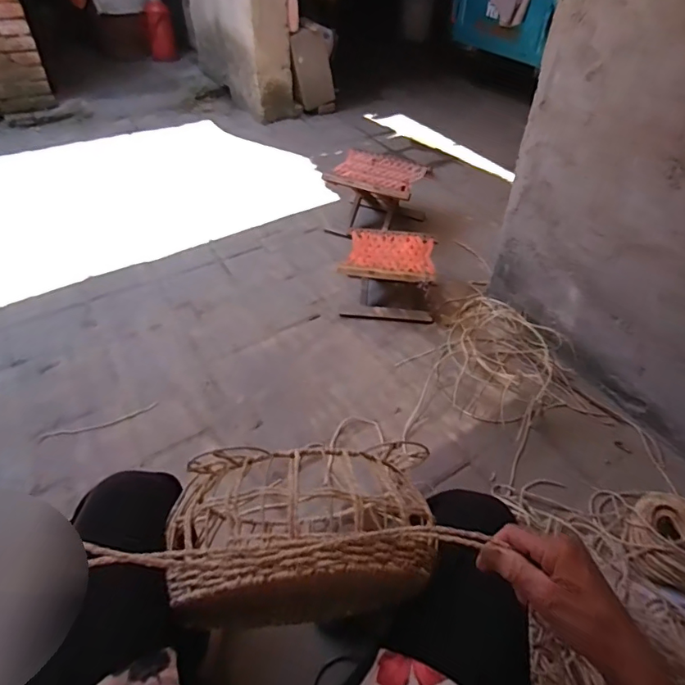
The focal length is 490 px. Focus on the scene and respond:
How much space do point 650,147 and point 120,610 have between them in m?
1.127

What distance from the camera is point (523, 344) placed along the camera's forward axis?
145.3 centimetres

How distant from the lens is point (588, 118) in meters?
0.985

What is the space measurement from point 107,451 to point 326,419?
50.2 centimetres

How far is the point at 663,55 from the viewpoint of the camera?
0.822m

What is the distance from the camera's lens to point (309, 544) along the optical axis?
48.6 centimetres

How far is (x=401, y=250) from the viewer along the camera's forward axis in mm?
1482

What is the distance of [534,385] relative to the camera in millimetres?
1248

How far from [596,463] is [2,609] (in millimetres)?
1242

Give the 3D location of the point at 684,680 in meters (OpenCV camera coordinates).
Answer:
(0.599, 0.582, 0.887)

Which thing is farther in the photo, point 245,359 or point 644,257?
point 245,359

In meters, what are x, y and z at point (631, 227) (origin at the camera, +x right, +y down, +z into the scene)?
(0.662, -0.264, 1.048)

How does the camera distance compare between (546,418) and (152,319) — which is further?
(152,319)

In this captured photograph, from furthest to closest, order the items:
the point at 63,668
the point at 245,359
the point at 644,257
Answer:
the point at 245,359
the point at 644,257
the point at 63,668

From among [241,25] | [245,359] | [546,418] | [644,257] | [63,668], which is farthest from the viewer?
[241,25]

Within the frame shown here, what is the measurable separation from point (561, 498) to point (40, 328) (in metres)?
1.470

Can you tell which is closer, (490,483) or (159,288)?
(490,483)

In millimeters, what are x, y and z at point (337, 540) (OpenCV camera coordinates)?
(-1, 180, 489)

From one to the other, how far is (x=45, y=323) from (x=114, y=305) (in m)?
0.184

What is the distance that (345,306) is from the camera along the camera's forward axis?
61.95 inches

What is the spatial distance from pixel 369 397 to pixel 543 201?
2.251ft

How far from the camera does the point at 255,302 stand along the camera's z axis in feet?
5.164

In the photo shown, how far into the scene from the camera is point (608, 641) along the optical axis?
0.373 metres
